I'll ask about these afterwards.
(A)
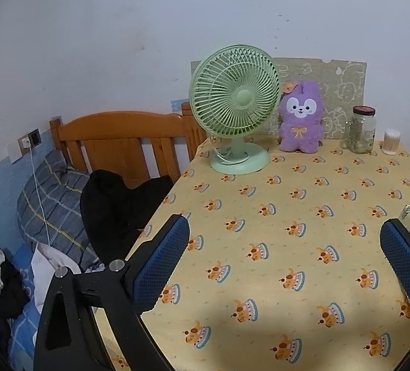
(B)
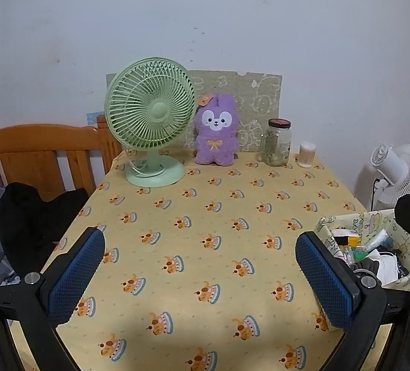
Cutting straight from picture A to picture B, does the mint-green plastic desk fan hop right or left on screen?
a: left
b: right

a

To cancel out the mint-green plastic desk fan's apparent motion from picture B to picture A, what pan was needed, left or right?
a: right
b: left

a

